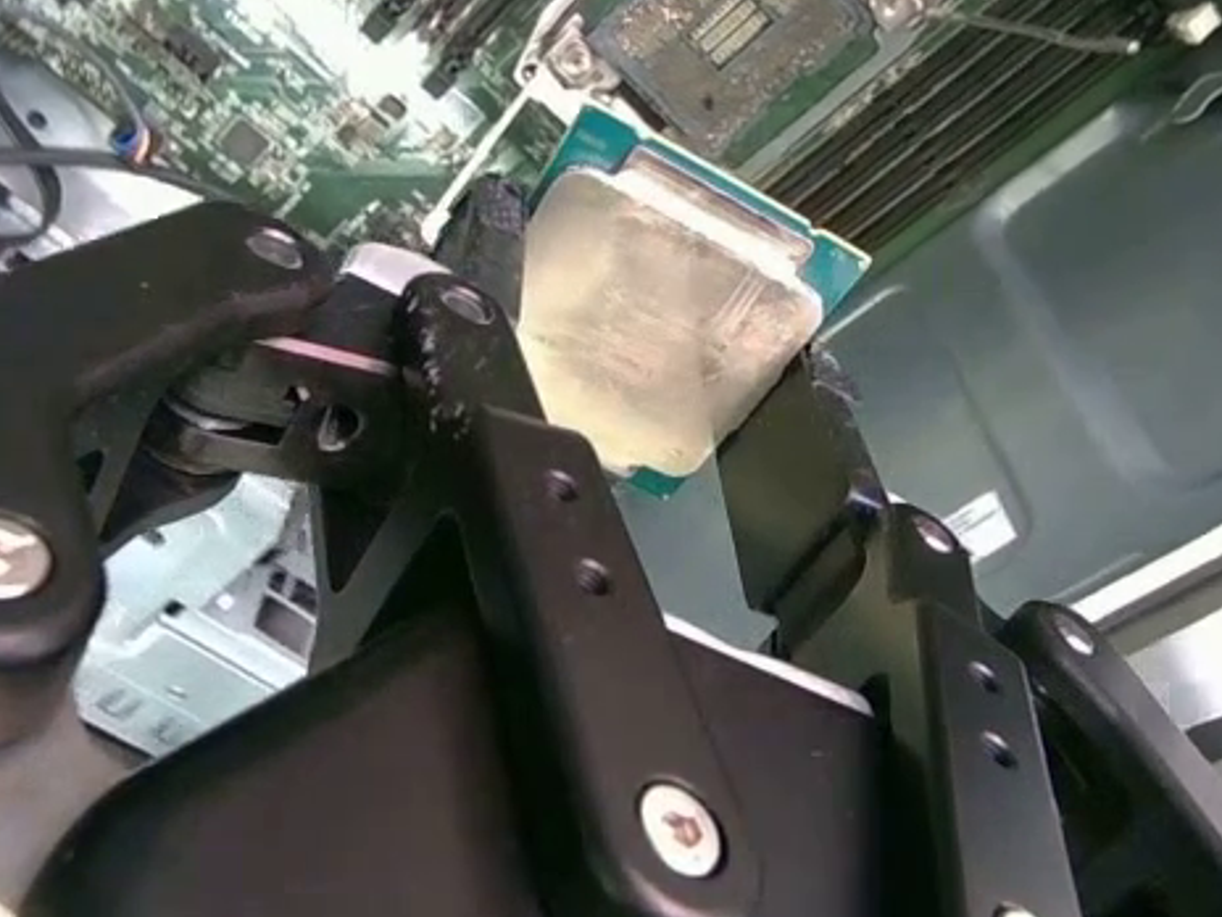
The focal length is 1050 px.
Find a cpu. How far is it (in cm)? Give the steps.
Location: (659, 309)
Edge pixels: (525, 239), (773, 382)
Span in pixels = √((773 - 525)² + (382 - 239)²) = 286 px
Physical span ≈ 4.1 cm
Distance from the camera = focal length · physical span / span in pixels = 1050 · 4.1 / 286 = 15.1 cm
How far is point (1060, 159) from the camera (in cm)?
29.6
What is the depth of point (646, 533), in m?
0.33
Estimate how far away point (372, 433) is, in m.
0.11
